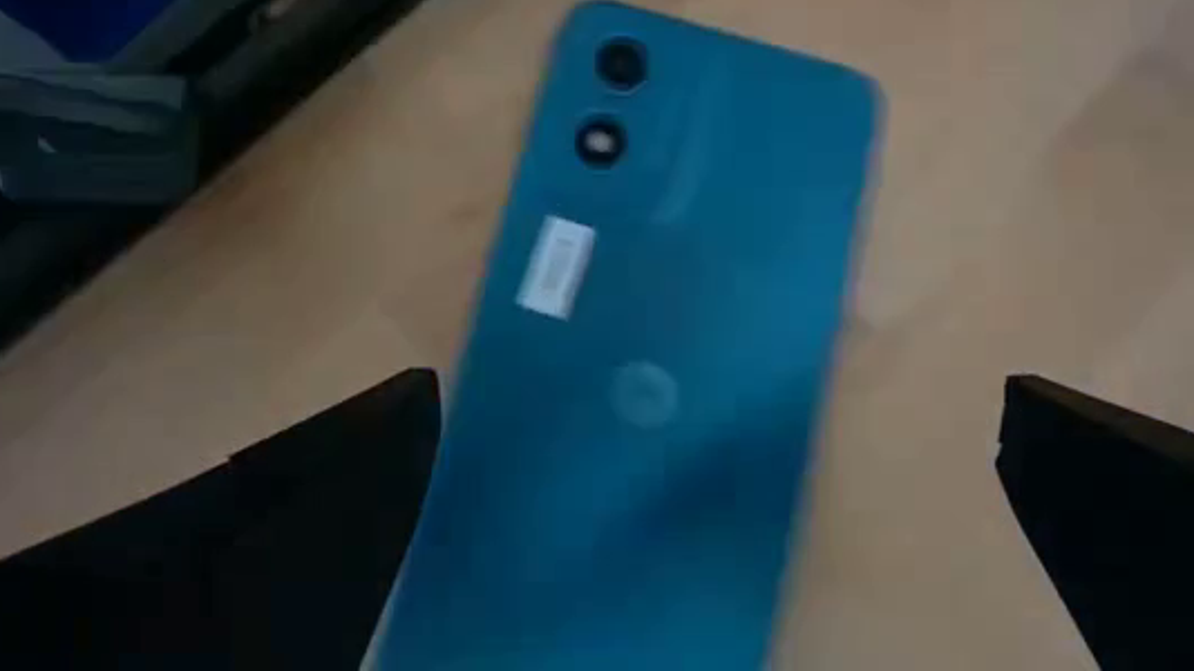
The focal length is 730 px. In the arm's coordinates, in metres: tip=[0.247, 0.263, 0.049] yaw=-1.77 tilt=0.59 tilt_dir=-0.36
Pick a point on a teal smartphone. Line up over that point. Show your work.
Teal smartphone: at (662, 334)
Going straight down, the gripper lands at: (662, 414)
Error right in the picture ≈ 0.000 m
Error up in the picture ≈ 0.016 m
Picture right, in the arm's axes = (cos(yaw), sin(yaw)) = (cos(-1.77), sin(-1.77)) = (-0.198, -0.980)
Picture up, in the arm's axes = (-sin(yaw), cos(yaw)) = (0.980, -0.198)
Move = error right · picture right + error up · picture up = 0.000 · (-0.198, -0.980) + 0.016 · (0.980, -0.198) = (0.016, -0.003) m
Goal = tip + move = (0.247, 0.263) + (0.016, -0.003) = (0.263, 0.260) m
Distance to move = √(0.016² + (-0.003)²) = 0.016 m
Already lined up (within 0.02 m)? 0.016 < 0.02, so yes
